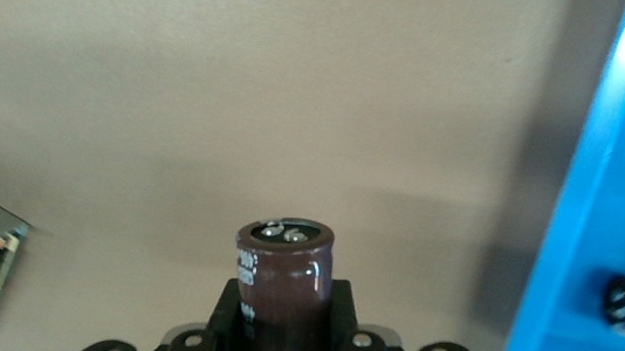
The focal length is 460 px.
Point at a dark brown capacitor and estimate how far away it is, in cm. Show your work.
Location: (284, 256)
Endpoints: (245, 321), (328, 321)
Size in the image = 328 - 245 = 83 px
Physical size: about 2.4 cm
Depth = focal length * physical size / size in the image = 460 * 2.4 / 83 = 13.3 cm
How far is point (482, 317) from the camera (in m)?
0.261
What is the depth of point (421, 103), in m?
0.242
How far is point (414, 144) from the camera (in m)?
0.246
